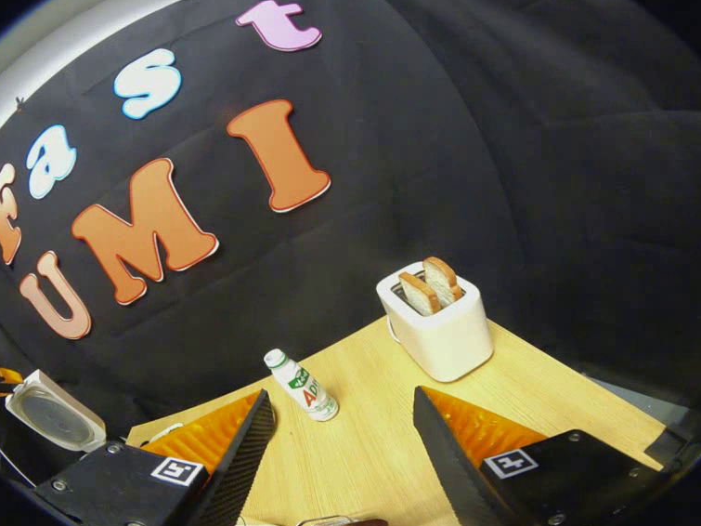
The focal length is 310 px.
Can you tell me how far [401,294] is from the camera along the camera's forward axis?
1.963 ft

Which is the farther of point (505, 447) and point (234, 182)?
point (234, 182)

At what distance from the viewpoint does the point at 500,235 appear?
96.2cm

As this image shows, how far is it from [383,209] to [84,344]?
1.16 metres

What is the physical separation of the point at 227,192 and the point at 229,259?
0.21 meters

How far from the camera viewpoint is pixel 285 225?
794 mm

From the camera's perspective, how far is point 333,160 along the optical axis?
2.546 feet

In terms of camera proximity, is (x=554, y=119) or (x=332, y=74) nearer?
(x=554, y=119)

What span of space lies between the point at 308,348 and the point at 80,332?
0.84m

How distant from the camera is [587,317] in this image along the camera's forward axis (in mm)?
770

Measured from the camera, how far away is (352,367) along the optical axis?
2.206 ft

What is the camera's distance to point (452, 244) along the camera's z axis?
926 millimetres

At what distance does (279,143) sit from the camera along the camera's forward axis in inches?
28.99

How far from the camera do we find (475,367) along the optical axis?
498 millimetres

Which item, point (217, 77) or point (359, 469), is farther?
point (217, 77)

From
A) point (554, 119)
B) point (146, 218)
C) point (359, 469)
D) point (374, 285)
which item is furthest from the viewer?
point (374, 285)

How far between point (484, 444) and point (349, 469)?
0.44 m

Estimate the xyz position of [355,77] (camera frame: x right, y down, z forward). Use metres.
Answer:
(0.022, -0.602, 0.717)

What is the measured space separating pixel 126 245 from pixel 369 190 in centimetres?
72.4

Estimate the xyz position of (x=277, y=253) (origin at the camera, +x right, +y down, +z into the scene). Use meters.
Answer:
(-0.200, -0.030, 0.810)

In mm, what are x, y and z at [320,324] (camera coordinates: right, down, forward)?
(-89, 213, 899)

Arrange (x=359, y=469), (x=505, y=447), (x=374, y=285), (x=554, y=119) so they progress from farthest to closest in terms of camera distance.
(x=374, y=285), (x=554, y=119), (x=359, y=469), (x=505, y=447)

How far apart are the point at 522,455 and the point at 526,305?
1152 mm
